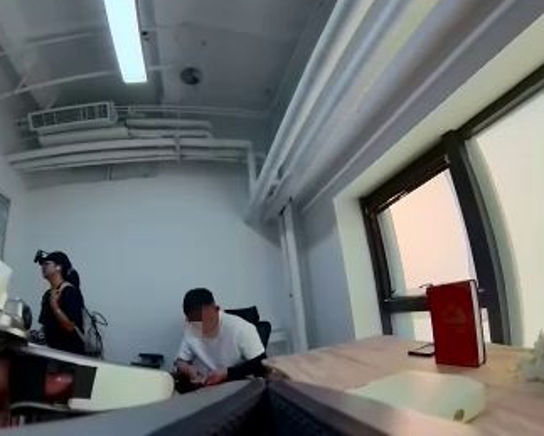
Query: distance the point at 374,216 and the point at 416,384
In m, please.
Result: 1.66
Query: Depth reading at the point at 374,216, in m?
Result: 2.00
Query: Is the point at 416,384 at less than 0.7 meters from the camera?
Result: yes
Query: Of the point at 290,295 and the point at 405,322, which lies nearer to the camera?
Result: point at 405,322
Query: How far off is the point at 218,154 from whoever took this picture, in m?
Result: 2.82
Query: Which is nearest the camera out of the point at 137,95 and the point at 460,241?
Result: point at 460,241
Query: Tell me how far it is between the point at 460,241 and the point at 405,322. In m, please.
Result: 0.75
